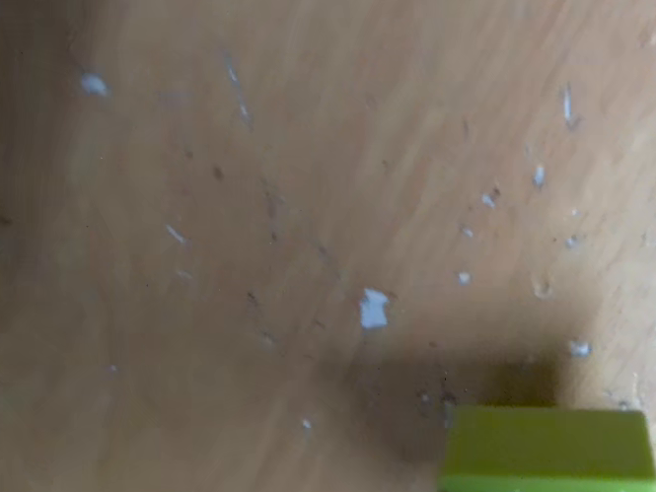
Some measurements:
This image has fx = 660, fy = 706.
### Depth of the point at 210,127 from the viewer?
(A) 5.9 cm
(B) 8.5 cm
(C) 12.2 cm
(C) 12.2 cm

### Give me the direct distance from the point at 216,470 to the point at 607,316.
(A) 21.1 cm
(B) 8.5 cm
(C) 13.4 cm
(B) 8.5 cm

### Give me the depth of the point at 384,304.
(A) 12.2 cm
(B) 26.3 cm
(A) 12.2 cm

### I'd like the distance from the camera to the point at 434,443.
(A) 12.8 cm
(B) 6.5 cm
(A) 12.8 cm

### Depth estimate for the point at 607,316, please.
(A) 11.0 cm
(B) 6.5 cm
(A) 11.0 cm

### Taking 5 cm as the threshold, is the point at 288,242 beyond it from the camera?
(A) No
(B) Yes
(B) Yes

